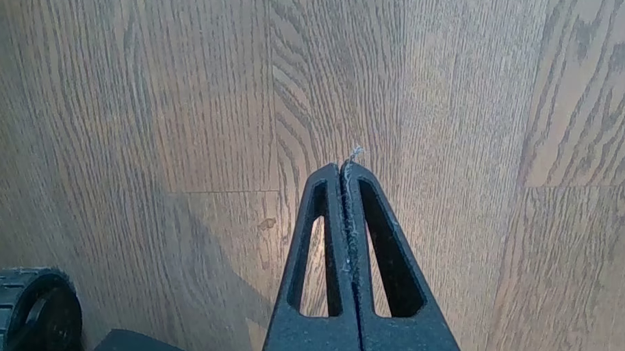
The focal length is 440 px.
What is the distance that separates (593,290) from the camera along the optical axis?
19.78 inches

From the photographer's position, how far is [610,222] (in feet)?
1.554

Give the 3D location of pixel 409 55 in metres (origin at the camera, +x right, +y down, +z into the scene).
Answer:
(0.089, -0.111, 0.417)

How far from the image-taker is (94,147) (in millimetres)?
458

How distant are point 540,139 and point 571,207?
3.41 inches

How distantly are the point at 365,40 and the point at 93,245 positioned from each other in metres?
0.376

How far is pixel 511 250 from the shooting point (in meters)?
0.485

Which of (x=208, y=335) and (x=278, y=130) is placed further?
(x=208, y=335)

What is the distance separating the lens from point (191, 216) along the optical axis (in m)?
0.484

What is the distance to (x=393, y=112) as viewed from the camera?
43.7 centimetres

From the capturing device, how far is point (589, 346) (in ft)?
1.744

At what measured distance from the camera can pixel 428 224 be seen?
0.477 m

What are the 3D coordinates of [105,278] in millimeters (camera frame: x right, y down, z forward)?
(-250, 124, 517)

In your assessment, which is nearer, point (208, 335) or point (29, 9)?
point (29, 9)

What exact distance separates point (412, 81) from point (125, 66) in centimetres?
27.7

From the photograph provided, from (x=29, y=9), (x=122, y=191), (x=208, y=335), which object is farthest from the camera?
(x=208, y=335)

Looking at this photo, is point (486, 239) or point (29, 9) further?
point (486, 239)

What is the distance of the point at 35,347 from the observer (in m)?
0.435

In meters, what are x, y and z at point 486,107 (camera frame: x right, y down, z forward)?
(0.168, -0.065, 0.432)

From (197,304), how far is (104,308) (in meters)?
0.119

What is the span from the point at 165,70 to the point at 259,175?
0.453 ft

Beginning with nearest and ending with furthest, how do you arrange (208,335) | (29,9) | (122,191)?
(29,9), (122,191), (208,335)

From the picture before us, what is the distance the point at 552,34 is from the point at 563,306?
30.7 centimetres
